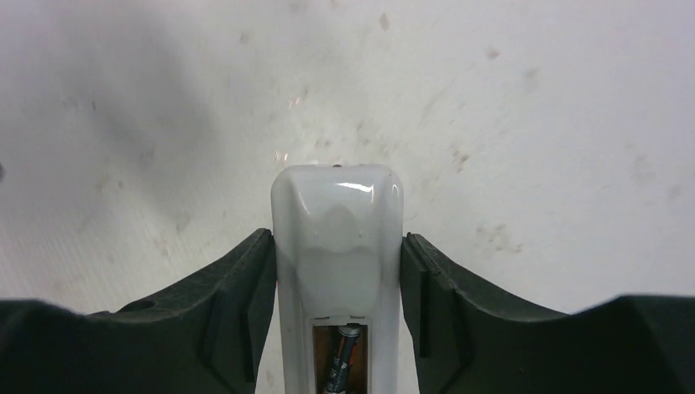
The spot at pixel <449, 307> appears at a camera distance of 3.3 in.
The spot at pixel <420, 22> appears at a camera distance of 11.4 in.
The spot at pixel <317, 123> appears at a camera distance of 10.5 in.
